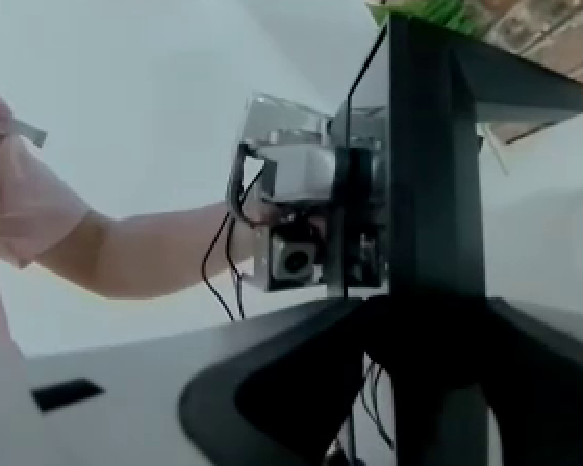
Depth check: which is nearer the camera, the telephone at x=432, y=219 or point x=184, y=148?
The telephone at x=432, y=219 is the nearer one.

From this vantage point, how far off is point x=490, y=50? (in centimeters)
It's about 9.3 cm away.

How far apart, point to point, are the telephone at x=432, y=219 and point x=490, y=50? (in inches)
That's roughly 3.0 in.

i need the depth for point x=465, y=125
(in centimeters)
Roughly 9.4 cm.

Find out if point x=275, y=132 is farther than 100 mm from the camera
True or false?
true

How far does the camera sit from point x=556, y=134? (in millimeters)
That's 328 mm.

